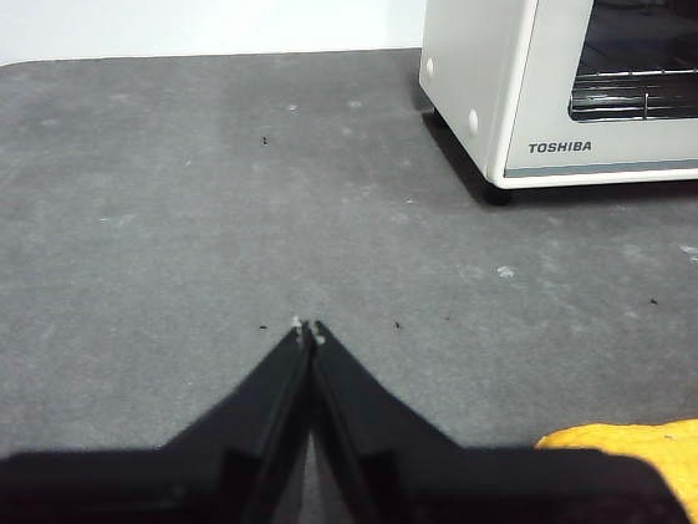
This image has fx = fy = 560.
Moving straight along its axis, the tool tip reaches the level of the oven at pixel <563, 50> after 237mm.
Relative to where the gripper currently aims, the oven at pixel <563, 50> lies 145mm to the right and 51mm up.
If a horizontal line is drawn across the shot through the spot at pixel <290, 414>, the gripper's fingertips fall above it.
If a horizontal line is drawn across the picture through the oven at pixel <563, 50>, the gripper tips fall below it.
